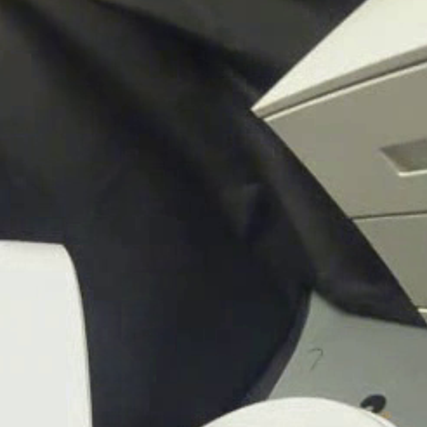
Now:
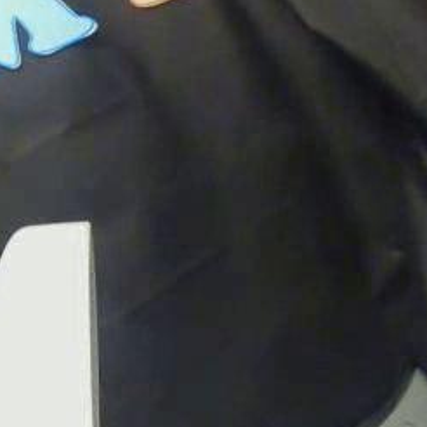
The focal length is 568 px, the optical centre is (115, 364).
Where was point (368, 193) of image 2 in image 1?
[197, 141]
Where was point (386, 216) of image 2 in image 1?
[224, 158]
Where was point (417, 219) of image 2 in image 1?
[256, 152]
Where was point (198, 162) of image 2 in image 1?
[11, 162]
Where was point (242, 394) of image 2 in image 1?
[139, 375]
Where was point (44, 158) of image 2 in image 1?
out of view
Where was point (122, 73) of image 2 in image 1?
out of view
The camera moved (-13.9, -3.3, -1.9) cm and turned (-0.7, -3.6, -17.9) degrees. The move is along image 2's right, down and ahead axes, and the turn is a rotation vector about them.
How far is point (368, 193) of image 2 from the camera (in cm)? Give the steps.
Match in image 1: (197, 141)
Lens distortion: too large to triangulate
Depth ≈ 101.0 cm
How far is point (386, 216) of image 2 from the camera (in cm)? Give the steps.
Match in image 1: (224, 158)
Lens distortion: too large to triangulate
Depth ≈ 102.2 cm
